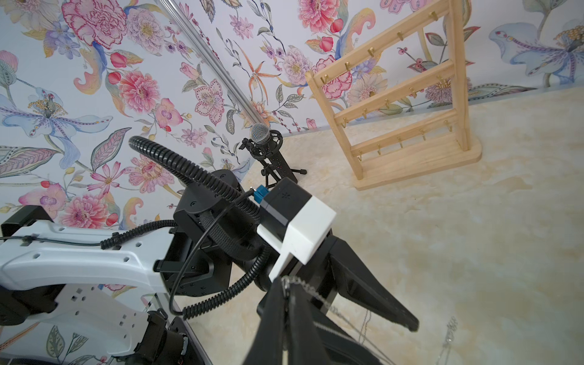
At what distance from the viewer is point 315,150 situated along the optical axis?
28.37 inches

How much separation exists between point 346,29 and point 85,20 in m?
0.755

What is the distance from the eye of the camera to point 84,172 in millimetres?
613

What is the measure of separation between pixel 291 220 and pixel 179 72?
859 mm

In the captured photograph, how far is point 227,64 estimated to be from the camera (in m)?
0.839

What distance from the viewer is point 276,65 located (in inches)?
28.24

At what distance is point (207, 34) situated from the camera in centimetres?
77.0

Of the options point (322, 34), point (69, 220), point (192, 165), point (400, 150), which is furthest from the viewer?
point (69, 220)

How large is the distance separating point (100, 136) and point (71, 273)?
578 mm

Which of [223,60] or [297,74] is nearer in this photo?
[297,74]

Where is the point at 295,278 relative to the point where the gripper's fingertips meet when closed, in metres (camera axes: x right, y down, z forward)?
(0.008, 0.024, 0.063)

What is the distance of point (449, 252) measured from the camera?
324mm

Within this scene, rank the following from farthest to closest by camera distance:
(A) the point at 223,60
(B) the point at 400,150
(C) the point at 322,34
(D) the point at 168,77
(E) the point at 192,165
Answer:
(A) the point at 223,60 → (D) the point at 168,77 → (C) the point at 322,34 → (B) the point at 400,150 → (E) the point at 192,165

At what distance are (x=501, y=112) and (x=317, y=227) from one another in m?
0.529

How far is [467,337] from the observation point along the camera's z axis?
260 mm

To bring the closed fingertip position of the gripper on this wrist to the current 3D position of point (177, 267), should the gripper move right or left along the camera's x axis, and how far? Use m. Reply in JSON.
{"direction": "left", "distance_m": 0.115}

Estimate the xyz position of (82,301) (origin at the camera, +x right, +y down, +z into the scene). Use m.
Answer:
(-0.311, 0.182, 0.313)

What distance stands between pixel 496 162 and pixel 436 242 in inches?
6.98

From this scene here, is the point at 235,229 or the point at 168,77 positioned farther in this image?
the point at 168,77

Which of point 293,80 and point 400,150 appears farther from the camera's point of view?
point 293,80

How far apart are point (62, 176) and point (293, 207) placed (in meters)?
0.782

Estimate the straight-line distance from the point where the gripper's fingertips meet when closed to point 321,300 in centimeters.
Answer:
8.3

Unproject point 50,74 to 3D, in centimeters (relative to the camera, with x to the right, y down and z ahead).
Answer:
(-64.5, -25.7, 55.9)

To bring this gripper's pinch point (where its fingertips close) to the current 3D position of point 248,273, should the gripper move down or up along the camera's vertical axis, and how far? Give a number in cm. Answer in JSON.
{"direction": "down", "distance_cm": 4.0}

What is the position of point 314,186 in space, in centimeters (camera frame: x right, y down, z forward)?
(8.7, 3.1, 60.9)

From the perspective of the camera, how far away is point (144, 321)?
41.2cm

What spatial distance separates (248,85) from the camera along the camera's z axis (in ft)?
2.839
